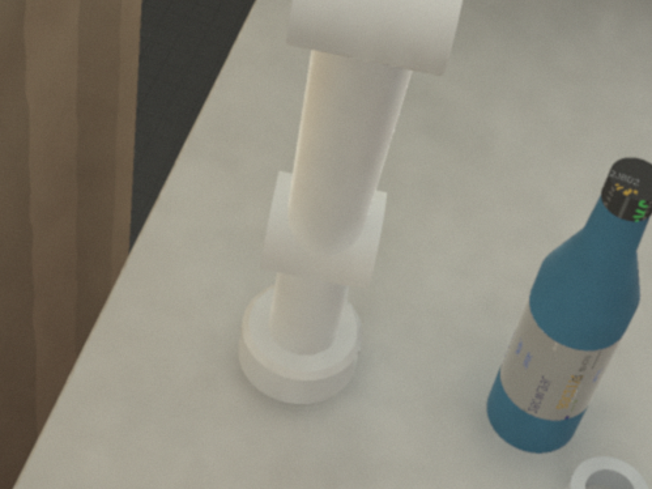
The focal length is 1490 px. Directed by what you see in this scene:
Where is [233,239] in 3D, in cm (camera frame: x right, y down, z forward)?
(-6.2, -0.3, 100.9)

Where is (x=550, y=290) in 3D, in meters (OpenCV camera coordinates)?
(0.126, 0.026, 0.833)

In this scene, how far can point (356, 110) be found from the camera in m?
0.64

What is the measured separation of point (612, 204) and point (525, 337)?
12.5 centimetres

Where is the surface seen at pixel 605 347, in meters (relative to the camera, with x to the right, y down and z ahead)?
(0.160, 0.059, 0.848)

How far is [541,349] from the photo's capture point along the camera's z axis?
0.86m

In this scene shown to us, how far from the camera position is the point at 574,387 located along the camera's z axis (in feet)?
2.88

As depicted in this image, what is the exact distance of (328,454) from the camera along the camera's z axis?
0.92m

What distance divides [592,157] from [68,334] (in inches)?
26.92

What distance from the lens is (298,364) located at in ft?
2.99

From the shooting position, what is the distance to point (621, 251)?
2.618 feet

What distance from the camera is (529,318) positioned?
86.0 cm

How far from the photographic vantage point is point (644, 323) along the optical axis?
101.1 cm

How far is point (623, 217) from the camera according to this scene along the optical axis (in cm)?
77.7

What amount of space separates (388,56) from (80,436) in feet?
1.35
